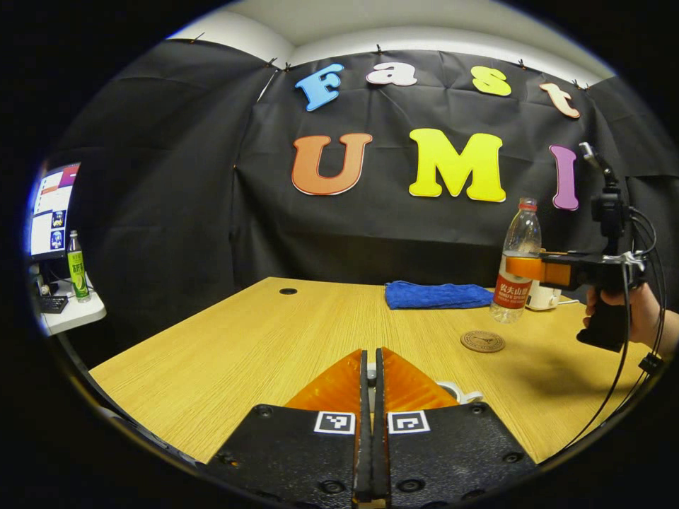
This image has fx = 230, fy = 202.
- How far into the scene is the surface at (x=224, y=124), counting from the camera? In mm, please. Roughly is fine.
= 679
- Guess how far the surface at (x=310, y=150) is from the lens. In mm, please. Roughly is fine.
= 769
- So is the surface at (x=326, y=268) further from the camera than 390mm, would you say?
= yep
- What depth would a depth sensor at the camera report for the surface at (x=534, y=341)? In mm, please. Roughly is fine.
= 274
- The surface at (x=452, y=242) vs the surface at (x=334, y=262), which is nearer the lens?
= surface at (x=452, y=242)
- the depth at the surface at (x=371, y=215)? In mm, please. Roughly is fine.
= 706
